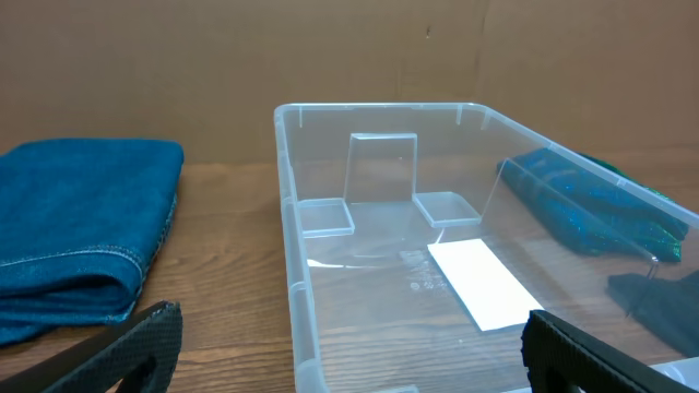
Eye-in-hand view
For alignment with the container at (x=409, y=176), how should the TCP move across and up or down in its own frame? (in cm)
Move the gripper 7.8 centimetres to the right and 11.6 centimetres down.
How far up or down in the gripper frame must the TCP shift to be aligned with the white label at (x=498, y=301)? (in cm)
Go 16.8 centimetres down.
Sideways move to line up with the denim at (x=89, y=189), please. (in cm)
Estimate: 28.7 centimetres to the left.
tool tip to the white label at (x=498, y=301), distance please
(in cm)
My estimate: 29.1 centimetres.
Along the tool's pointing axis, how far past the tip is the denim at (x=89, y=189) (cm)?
About 27.7 centimetres, forward only.
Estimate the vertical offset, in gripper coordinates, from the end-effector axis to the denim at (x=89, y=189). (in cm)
For the arm to point straight at the denim at (x=89, y=189), its up/down shift in gripper coordinates is 8.9 centimetres down.
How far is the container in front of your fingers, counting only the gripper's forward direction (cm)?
The container: 37.9 centimetres.
